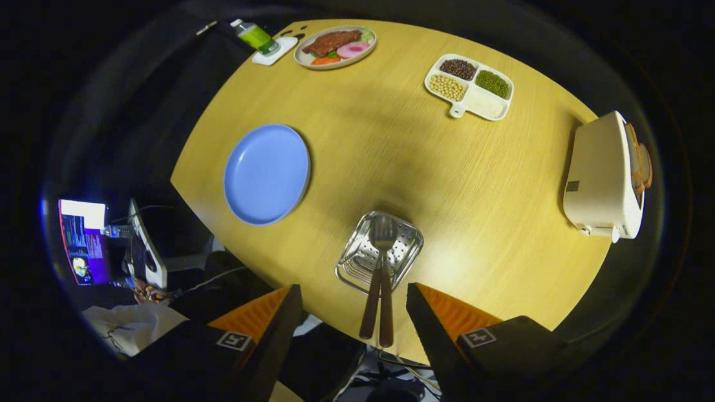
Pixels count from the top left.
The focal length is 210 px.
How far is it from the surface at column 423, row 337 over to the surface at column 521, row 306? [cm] 32.7 centimeters
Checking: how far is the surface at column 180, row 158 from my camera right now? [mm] 510 millimeters
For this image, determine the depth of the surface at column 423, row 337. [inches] 3.9 inches
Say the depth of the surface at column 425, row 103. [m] 0.324 meters
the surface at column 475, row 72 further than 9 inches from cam yep
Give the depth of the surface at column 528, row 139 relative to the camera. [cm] 26.9 centimeters
